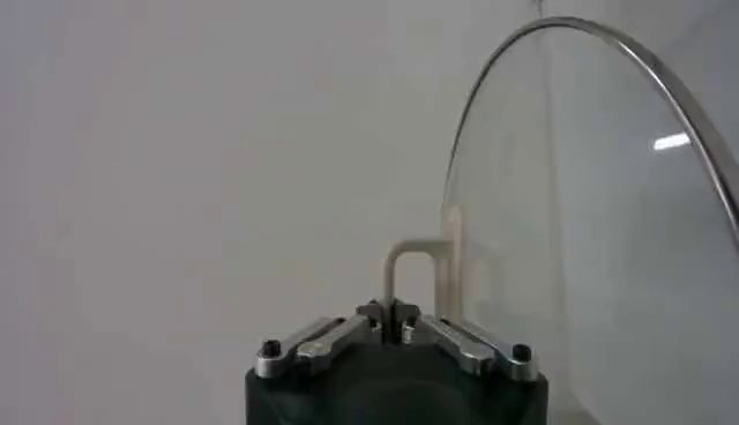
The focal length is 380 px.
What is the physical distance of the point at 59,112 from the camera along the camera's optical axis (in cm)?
57.5

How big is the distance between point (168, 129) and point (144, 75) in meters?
0.091

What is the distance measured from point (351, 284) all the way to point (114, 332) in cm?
36.0

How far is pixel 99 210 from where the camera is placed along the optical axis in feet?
1.864

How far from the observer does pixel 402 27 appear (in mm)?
550

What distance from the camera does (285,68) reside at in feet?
1.844

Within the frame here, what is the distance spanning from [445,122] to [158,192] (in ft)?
1.419

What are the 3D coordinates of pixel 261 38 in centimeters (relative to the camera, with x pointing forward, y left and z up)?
(56.6, 15.7, 26.0)

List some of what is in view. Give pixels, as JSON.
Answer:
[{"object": "lid", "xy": [601, 232]}]

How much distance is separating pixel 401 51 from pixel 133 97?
407 mm

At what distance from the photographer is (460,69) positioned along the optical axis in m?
0.539

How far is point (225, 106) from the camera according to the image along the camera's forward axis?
0.565m

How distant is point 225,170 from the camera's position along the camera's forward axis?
56.2 cm

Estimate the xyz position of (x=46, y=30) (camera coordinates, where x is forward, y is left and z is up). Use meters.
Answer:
(0.579, 0.489, 0.278)

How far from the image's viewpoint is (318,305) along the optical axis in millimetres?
547
